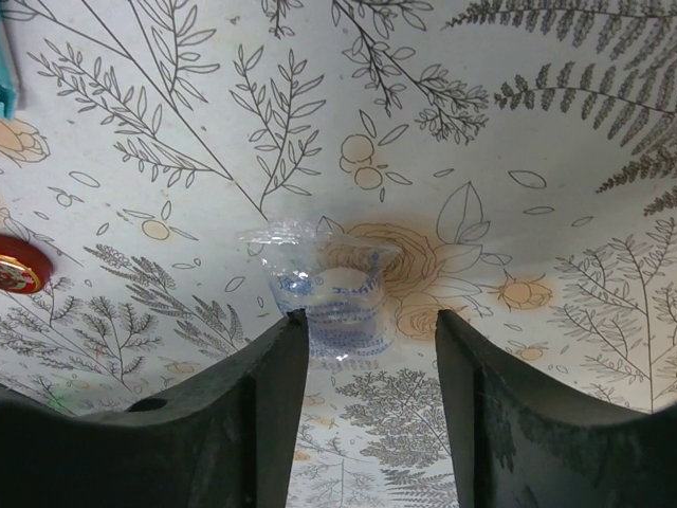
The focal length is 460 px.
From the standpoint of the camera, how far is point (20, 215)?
0.524 ft

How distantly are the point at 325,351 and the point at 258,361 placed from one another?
86 mm

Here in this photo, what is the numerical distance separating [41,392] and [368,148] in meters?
0.25

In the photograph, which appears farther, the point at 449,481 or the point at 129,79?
the point at 449,481

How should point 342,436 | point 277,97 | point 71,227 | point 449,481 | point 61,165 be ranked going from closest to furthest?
point 277,97, point 61,165, point 71,227, point 342,436, point 449,481

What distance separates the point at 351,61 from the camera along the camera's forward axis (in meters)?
0.11

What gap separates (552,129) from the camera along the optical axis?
11.6cm

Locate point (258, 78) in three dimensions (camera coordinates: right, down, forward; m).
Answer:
(-0.019, -0.043, 0.115)

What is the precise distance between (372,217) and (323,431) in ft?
0.60

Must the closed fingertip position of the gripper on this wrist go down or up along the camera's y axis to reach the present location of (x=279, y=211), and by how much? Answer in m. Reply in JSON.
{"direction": "up", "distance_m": 0.034}

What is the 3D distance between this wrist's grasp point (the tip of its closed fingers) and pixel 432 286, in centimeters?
3.2

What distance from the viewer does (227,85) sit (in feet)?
0.38

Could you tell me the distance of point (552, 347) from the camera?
0.630 feet

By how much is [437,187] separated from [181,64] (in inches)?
2.95

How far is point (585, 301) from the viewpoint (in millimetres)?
166

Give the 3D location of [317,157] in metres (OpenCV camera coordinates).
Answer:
(-0.006, -0.027, 0.130)

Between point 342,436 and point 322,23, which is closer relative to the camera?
point 322,23

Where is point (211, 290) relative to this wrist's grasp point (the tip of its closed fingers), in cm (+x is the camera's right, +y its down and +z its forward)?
(-6.0, -0.6, 3.4)

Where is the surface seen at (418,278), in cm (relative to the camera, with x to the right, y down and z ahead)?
(2.9, 0.9, 16.5)

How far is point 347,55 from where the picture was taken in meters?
0.11

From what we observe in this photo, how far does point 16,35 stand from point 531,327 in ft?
0.62

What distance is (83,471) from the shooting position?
0.04 meters

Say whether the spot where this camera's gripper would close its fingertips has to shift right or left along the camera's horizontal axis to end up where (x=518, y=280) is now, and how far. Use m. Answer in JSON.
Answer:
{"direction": "right", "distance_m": 0.055}

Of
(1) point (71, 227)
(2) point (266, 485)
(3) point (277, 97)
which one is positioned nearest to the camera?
(2) point (266, 485)

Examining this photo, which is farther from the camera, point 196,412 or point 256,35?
point 256,35

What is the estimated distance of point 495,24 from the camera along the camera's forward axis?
3.88 inches

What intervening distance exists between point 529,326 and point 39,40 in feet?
0.60
